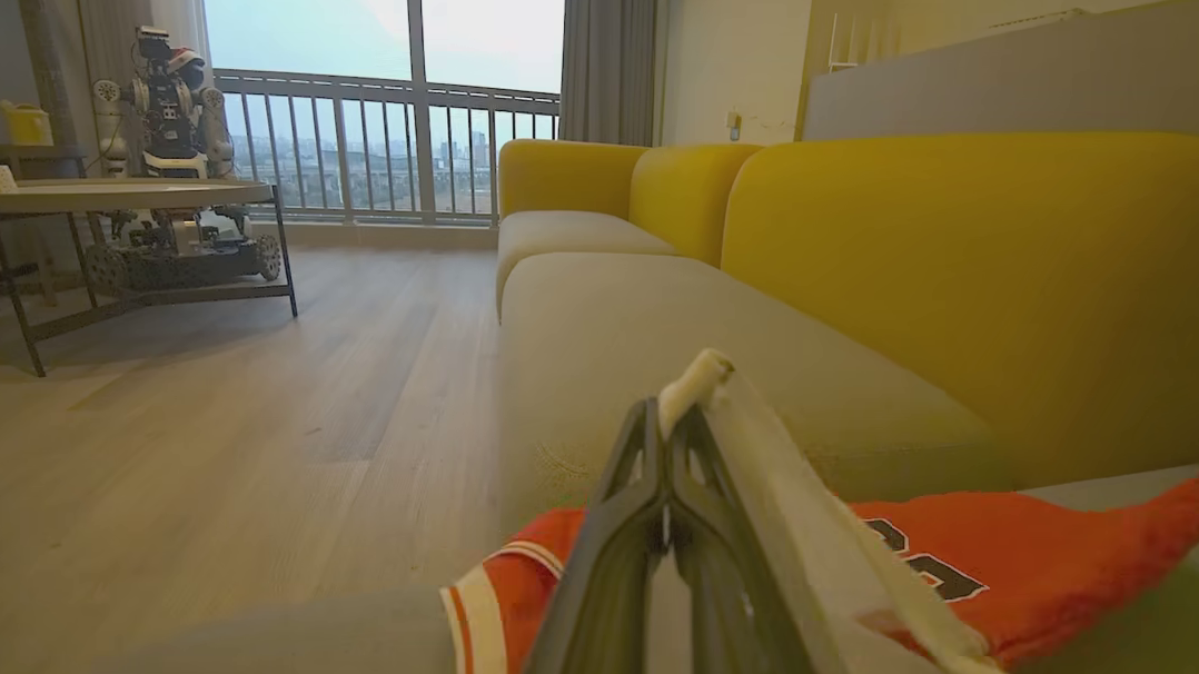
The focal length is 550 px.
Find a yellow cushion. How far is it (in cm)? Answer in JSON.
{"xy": [1063, 268], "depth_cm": 59.4}
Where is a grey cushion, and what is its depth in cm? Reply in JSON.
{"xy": [613, 318], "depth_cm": 84.5}
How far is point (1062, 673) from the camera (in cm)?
24.6
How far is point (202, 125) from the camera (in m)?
2.094
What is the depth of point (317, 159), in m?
3.223
